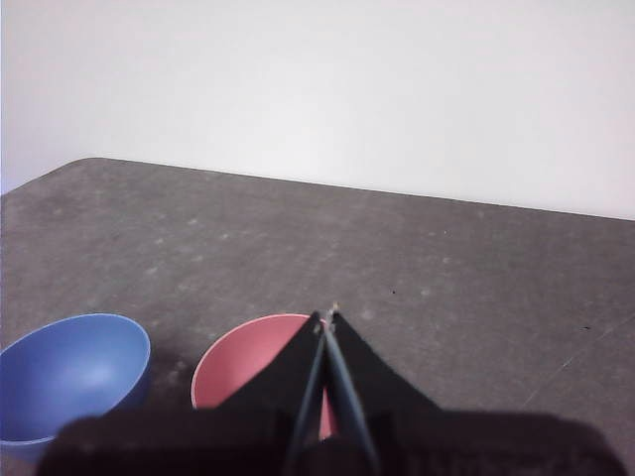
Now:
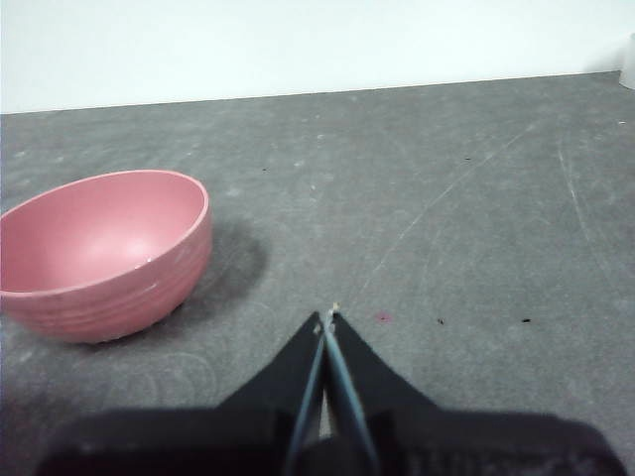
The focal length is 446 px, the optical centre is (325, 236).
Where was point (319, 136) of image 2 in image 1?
[446, 260]
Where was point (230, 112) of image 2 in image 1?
[365, 208]
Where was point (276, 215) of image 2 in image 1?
[404, 354]
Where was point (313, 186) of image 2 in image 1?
[437, 326]
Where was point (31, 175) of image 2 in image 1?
[203, 250]
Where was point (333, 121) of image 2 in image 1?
[459, 242]
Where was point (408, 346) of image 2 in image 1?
out of view
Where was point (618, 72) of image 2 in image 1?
out of view
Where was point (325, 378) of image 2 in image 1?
on the gripper
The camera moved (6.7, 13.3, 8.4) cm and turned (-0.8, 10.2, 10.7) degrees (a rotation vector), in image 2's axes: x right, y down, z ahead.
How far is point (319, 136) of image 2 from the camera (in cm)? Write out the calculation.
In image 1: (446, 260)
Lens distortion: small
With the camera's turn undone = (446, 260) rotated by (0.8, -10.2, -10.7) degrees = (366, 238)
Shift in y = 238 - 136 = 102 px
Pixels from centre = 238 - 236 = 2 px
Depth = (focal length × move down - pixels from centre × move ahead) / shift = (446 × 13.3 - 2 × 8.4) / 102 = (5931.8 - 16.8) / 102 = 5915 / 102 = 58.0 cm
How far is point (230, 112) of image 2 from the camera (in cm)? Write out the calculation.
In image 1: (365, 208)
Lens distortion: small
With the camera's turn undone = (365, 208) rotated by (0.8, -10.2, -10.7) degrees = (279, 202)
Shift in y = 202 - 112 = 90 px
Pixels from centre = 202 - 236 = -34 px
Depth = (focal length × move down - pixels from centre × move ahead) / shift = (446 × 13.3 - (-34) × 8.4) / 90 = (5931.8 - (-285.6)) / 90 = 6217.4 / 90 = 69.1 cm
